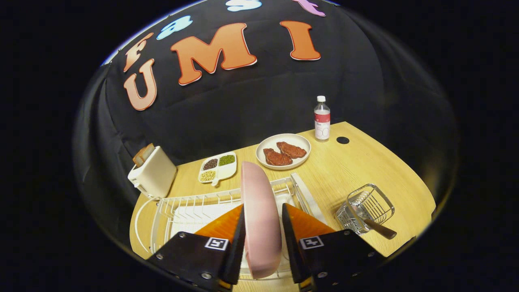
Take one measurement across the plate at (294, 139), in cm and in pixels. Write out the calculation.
Real span: about 18.8 cm
Opposite edges: (256, 151), (309, 151)
Apparent span = 309 - 256 = 53 px
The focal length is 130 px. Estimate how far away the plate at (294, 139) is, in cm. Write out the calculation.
Depth = focal length * real span / apparent span = 130 * 18.8 / 53 = 46.1 cm
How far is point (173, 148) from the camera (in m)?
0.594
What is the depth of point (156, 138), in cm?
54.4
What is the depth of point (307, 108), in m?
0.557
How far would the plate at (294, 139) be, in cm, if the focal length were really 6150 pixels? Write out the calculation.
Depth = focal length * real span / apparent span = 6150 * 18.8 / 53 = 2181.5 cm
